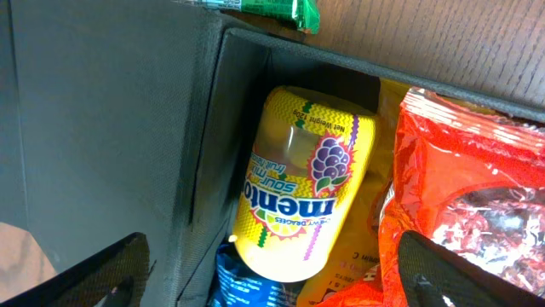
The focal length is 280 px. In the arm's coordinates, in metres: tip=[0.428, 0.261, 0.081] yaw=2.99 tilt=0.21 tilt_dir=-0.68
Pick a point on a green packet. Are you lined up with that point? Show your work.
Green packet: at (305, 20)
Spot straight below the gripper: (281, 212)
Error right in the picture ≈ 0.004 m
Error up in the picture ≈ 0.081 m
Picture right, in the arm's axes = (cos(yaw), sin(yaw)) = (cos(2.99), sin(2.99)) = (-0.989, 0.151)
Picture up, in the arm's axes = (-sin(yaw), cos(yaw)) = (-0.151, -0.989)
Move = error right × picture right + error up × picture up = 0.004 × (-0.989, 0.151) + 0.081 × (-0.151, -0.989) = (-0.016, -0.080) m
New position = tip + move = (0.428, 0.261) + (-0.016, -0.080) = (0.412, 0.181) m
Length of the move = √((-0.016)² + (-0.080)²) = 0.082 m
Lined up (within 0.02 m)? 0.082 ≥ 0.02, so no
